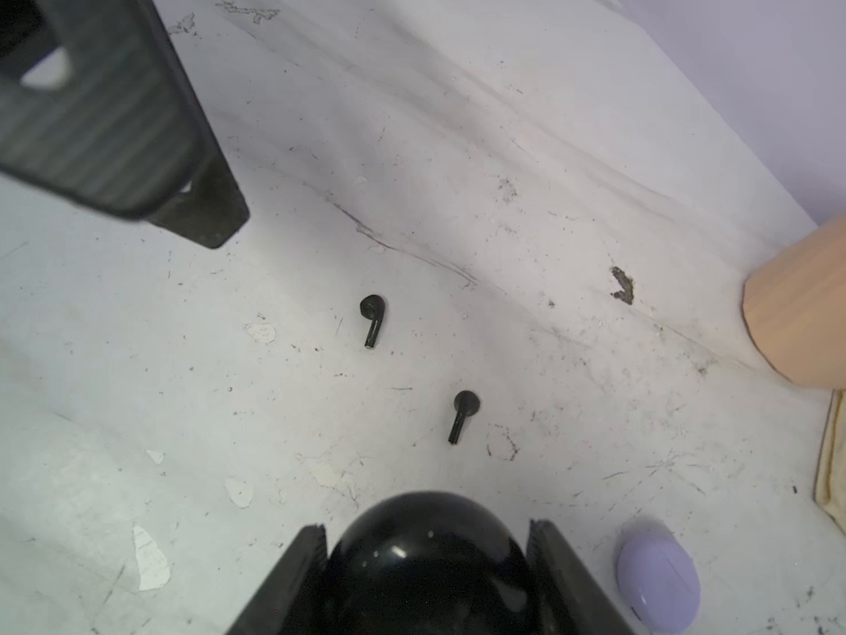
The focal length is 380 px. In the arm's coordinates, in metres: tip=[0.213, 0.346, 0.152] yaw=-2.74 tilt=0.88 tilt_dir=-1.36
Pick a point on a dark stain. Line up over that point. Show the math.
Dark stain: pixel (624, 280)
Going straight down, the gripper lands at: (418, 543)
Offset right in the image ~ 0.208 m
Offset up in the image ~ 0.164 m
Image right, in the arm's axes = (cos(yaw), sin(yaw)) = (cos(-2.74), sin(-2.74)) = (-0.920, -0.391)
Image up, in the arm's axes = (-sin(yaw), cos(yaw)) = (0.391, -0.920)
Move = offset right * image right + offset up * image up = 0.208 * (-0.920, -0.391) + 0.164 * (0.391, -0.920) = (-0.127, -0.232) m
Target = tip + move = (0.213, 0.346) + (-0.127, -0.232) = (0.086, 0.114) m
Length of the move = sqrt((-0.127)**2 + (-0.232)**2) = 0.264 m
Lined up before the move (within 0.02 m)? 0.264 >= 0.02, so no
